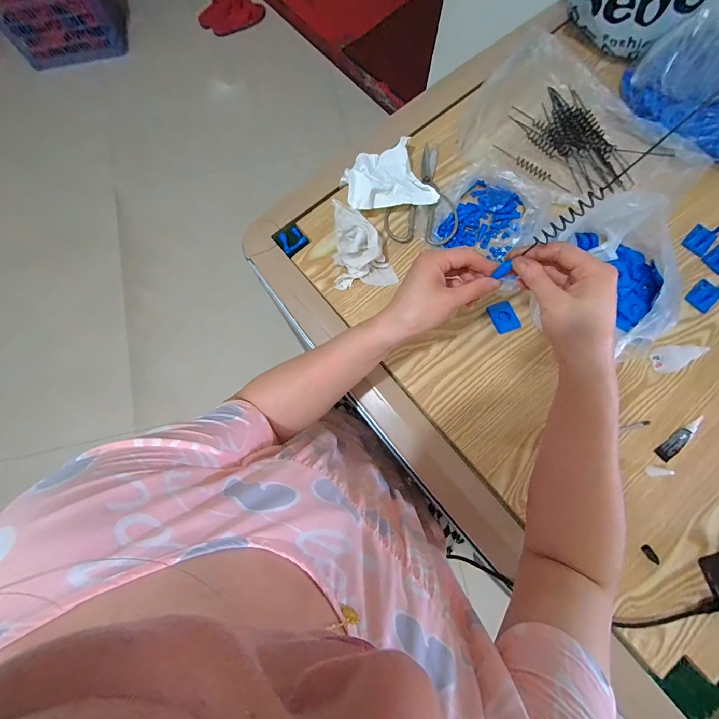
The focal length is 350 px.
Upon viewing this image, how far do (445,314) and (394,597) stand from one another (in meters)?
0.242

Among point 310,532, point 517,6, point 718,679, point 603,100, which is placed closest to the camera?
point 310,532

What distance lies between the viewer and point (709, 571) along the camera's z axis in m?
0.433

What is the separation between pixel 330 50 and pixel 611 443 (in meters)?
2.761

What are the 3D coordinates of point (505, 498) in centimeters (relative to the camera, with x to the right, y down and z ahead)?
(19.3, 18.4, 46.1)

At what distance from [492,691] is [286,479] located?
0.207 m

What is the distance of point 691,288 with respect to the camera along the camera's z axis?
0.525 m

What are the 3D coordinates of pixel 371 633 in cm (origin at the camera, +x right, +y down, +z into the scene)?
(0.9, 18.4, 23.4)

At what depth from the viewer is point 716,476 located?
1.535 feet

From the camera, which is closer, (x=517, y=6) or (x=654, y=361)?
(x=654, y=361)

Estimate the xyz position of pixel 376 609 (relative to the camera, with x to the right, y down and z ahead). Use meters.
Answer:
(0.013, 0.182, 0.253)

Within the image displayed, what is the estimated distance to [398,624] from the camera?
0.249 metres

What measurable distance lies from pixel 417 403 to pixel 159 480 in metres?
0.338

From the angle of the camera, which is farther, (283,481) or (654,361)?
(654,361)

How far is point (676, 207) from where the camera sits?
552 millimetres

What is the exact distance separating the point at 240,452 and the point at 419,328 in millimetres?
204

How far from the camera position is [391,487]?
487 mm

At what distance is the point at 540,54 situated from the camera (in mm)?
597

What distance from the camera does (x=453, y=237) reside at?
53.6 centimetres

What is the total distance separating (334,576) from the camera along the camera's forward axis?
0.852ft

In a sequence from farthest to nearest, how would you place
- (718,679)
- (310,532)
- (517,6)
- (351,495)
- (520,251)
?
1. (517,6)
2. (718,679)
3. (351,495)
4. (520,251)
5. (310,532)

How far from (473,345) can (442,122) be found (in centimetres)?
38.7

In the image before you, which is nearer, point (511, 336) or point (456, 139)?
point (511, 336)
